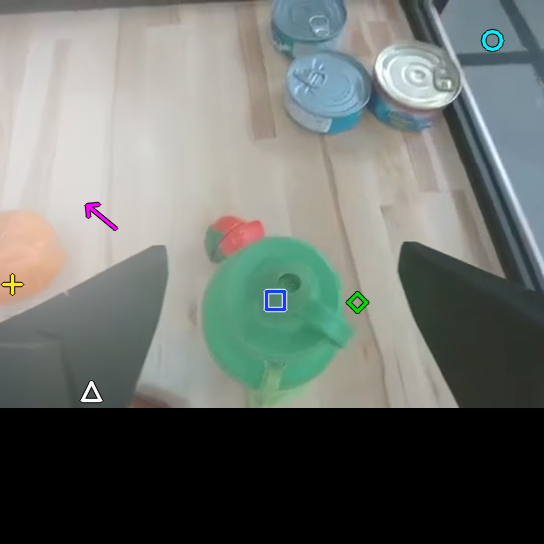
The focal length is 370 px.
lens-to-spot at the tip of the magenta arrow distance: 33.5 cm
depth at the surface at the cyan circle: 168.6 cm
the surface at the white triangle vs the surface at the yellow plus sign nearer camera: the surface at the white triangle
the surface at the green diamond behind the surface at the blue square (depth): 18.9 cm
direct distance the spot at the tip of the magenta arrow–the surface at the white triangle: 30.4 cm
